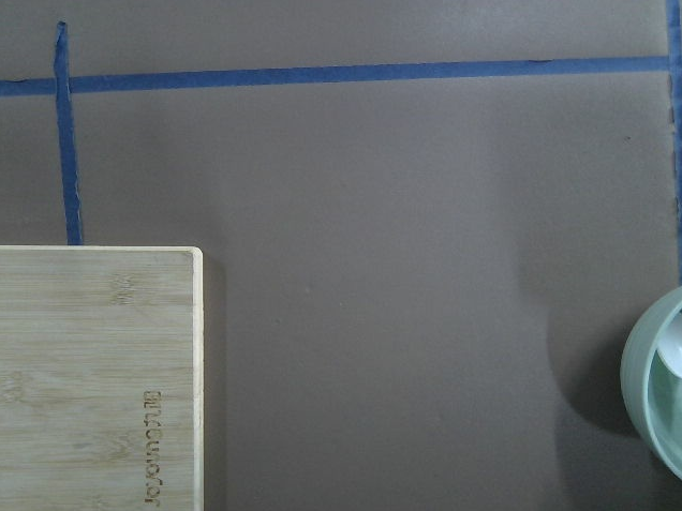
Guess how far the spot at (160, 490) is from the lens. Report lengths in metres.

0.300 m.

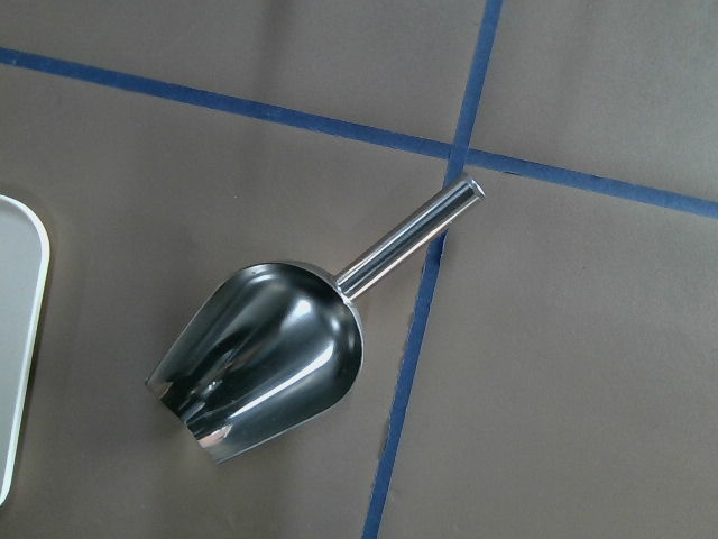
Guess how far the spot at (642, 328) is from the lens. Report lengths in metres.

0.339 m.

